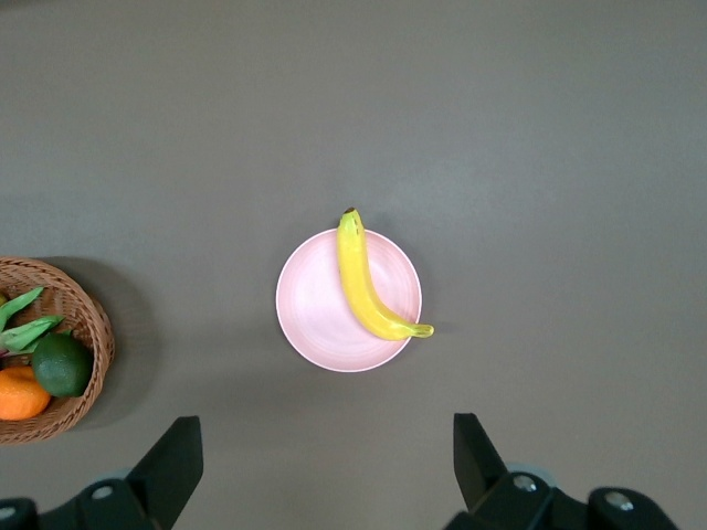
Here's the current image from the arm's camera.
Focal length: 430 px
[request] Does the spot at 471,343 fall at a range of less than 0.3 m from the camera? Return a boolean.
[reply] false
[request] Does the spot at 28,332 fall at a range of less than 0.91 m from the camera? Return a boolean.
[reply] true
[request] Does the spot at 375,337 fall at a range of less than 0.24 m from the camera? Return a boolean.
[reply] false
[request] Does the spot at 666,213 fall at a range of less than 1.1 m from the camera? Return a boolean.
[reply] true
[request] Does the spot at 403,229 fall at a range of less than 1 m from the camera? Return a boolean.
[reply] true
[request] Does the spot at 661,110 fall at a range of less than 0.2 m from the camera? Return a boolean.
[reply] false
